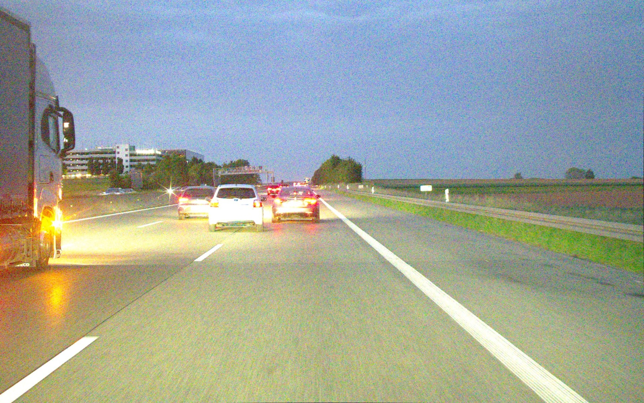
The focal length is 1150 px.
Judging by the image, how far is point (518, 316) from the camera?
13.1 m

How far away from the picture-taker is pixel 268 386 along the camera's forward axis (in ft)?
28.2

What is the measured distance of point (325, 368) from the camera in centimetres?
938

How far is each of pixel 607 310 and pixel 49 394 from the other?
771cm

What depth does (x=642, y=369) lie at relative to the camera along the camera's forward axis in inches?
371

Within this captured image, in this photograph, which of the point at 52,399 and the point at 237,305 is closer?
the point at 52,399

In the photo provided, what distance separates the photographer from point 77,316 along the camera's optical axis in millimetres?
12894

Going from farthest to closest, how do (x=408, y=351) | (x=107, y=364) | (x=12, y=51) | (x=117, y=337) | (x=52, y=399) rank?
(x=12, y=51), (x=117, y=337), (x=408, y=351), (x=107, y=364), (x=52, y=399)

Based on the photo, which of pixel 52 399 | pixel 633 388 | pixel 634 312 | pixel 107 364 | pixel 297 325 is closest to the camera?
pixel 52 399

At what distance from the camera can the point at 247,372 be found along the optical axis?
9.28 meters

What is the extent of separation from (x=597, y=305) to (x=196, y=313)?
500cm

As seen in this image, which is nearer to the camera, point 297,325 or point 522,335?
point 522,335

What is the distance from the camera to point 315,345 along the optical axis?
1079 cm

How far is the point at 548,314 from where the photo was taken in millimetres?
13391

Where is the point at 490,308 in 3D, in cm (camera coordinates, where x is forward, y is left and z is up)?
(1391, -206, -133)

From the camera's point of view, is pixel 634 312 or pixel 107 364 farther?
pixel 634 312

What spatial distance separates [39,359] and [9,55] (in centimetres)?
750

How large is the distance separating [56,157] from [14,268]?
2540 millimetres

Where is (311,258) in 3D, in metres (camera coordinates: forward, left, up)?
(23.20, 0.18, -1.21)

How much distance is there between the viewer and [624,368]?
9461mm

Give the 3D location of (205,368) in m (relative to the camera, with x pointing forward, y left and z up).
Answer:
(9.36, 0.93, -1.38)

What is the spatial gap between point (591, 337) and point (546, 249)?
50.0ft

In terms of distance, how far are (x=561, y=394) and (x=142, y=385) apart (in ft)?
10.2
